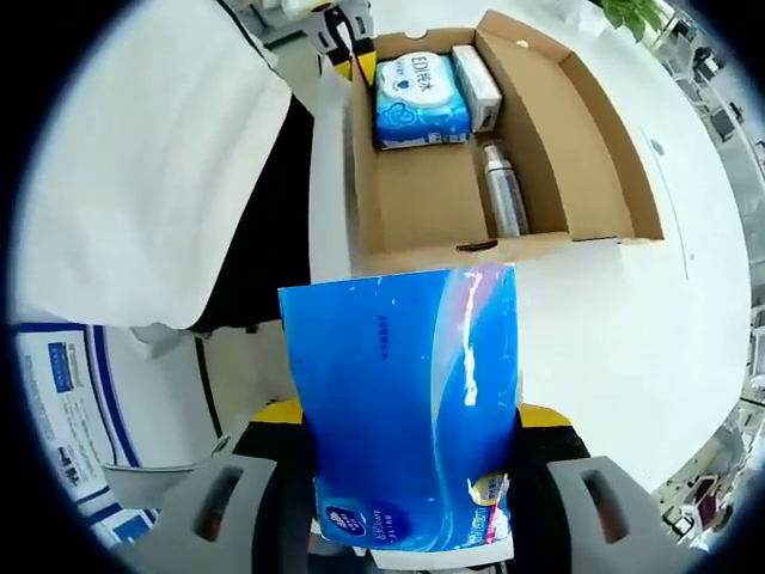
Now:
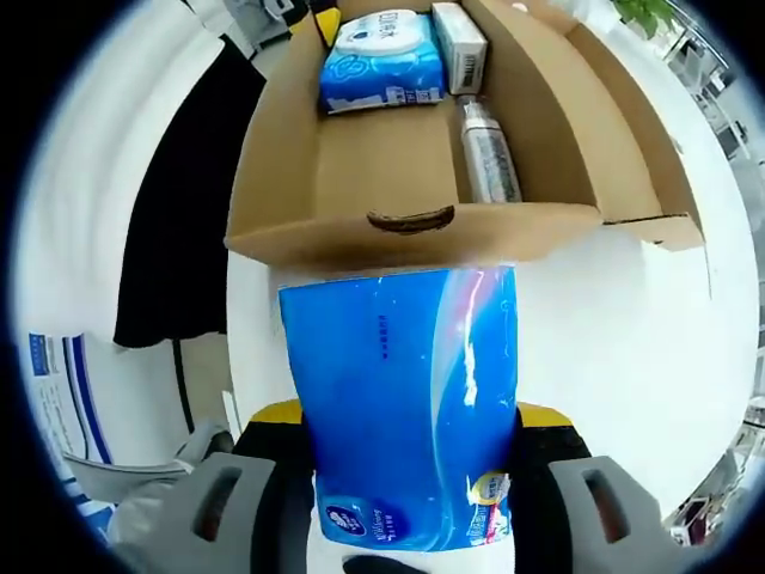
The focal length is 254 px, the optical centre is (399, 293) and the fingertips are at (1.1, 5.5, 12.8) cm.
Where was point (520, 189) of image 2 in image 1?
[526, 216]
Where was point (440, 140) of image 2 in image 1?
[469, 176]
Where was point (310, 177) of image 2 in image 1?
[376, 206]
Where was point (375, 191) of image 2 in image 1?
[428, 222]
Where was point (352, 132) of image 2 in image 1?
[402, 166]
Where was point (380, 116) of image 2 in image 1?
[423, 153]
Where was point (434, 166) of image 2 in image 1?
[466, 197]
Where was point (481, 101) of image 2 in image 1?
[497, 144]
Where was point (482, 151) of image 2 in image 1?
[500, 188]
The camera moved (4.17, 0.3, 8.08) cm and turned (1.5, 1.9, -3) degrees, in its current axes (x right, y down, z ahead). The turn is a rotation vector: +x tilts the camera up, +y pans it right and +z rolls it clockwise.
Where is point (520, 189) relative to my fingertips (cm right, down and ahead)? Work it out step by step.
Same point in image 1: (526, 216)
Lens distortion: noticeable, but triangulation still works here
Without the rotation = (526, 216) rotated by (-1.5, -1.9, 3) degrees = (518, 231)
Disparity in y = 231 - 189 = 42 px
Pixels from centre = 231 - 293 = -62 px
Depth = (focal length × move down - pixels from centre × move ahead) / disparity = (254 × 0.3 - (-62) × 8.08) / 42 = (76.2 - (-500.96)) / 42 = 577.16 / 42 = 13.7 cm
Right of the camera ≈ 7.6 cm
Down from the camera ≈ -6.5 cm
Offset = (right, down, depth) - fingertips = (7.6, -6.5, 13.7) - (1.1, 5.5, 12.8) = (6.5, -12.0, 0.9) cm
Would the fingertips close on that exact spot? no
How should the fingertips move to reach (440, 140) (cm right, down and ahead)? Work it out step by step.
Same point in image 1: (469, 176)
Lens distortion: too large to triangulate
Depth ≈ 17.4 cm
Right of the camera ≈ 3.2 cm
Down from the camera ≈ -12.2 cm
Offset = (right, down, depth) - fingertips = (3.2, -12.2, 17.4) - (1.1, 5.5, 12.8) = (2.1, -17.7, 4.6) cm
Would the fingertips close on that exact spot? no
